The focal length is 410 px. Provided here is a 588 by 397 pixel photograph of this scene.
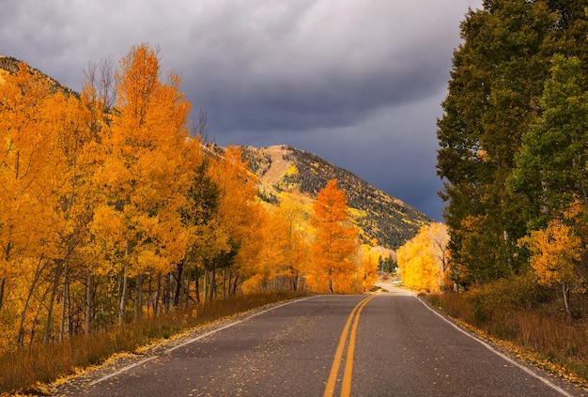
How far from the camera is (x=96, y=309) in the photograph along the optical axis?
31281 millimetres

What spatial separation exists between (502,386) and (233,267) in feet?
80.0

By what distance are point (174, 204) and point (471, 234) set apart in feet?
51.6

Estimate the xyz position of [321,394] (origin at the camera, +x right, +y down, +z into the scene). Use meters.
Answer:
(0.42, 2.99, 6.22)

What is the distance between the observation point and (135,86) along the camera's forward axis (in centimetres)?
1622

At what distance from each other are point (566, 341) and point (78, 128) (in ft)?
58.7

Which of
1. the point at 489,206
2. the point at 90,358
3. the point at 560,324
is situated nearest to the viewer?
the point at 90,358

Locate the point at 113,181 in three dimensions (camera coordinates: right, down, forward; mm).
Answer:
(-6588, -616, 14891)

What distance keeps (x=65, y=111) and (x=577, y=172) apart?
18.2 m

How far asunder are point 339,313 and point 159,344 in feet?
31.6

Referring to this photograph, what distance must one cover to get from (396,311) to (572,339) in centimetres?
997

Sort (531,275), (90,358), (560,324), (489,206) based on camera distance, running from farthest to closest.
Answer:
(489,206) > (531,275) > (560,324) > (90,358)

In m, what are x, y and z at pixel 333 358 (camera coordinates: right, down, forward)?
(0.87, 3.49, 8.88)

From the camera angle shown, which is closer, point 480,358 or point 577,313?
point 480,358

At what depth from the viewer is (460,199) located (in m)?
25.6

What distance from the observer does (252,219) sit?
27.8 meters

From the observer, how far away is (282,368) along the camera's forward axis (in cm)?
804

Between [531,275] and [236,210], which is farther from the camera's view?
[236,210]

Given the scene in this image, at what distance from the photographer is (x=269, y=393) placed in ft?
20.7

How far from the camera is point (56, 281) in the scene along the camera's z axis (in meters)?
15.0

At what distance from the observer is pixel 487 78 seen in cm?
1855

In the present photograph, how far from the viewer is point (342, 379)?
712 cm

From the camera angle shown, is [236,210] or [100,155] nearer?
[100,155]
